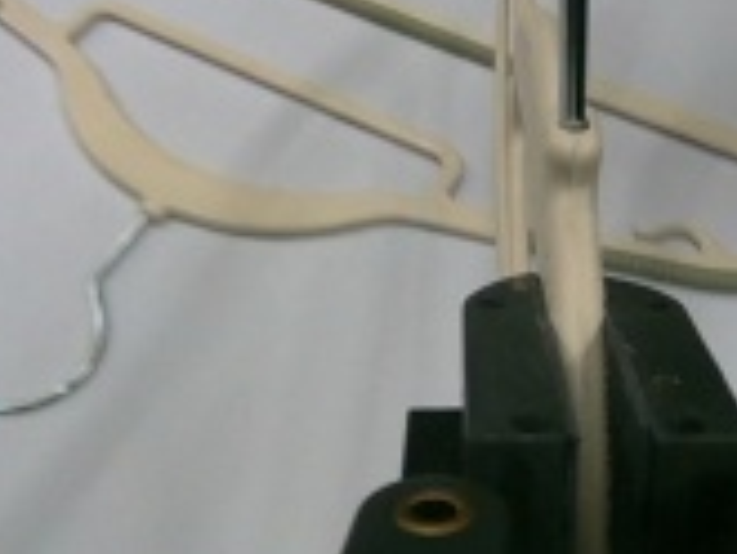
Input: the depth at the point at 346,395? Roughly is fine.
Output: ~284 mm
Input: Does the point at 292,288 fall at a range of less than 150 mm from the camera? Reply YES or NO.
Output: NO
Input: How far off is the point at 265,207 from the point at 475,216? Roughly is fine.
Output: ~68 mm
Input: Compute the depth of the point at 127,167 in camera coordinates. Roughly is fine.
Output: ~328 mm
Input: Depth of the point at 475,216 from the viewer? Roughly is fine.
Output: ~320 mm
